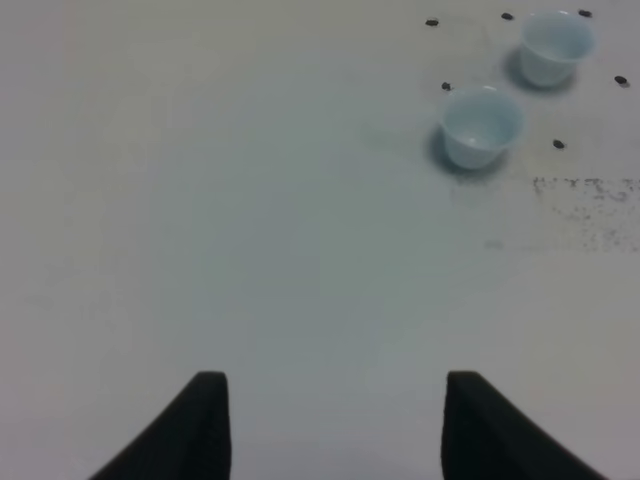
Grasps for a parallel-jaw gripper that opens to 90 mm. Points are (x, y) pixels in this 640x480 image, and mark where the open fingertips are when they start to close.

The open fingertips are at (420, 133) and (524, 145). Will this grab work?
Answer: Yes

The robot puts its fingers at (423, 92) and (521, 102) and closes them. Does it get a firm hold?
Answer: No

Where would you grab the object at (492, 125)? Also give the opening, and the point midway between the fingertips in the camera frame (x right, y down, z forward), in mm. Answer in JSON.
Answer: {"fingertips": [[415, 133], [529, 165]], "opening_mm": 75, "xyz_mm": [94, -61, 392]}

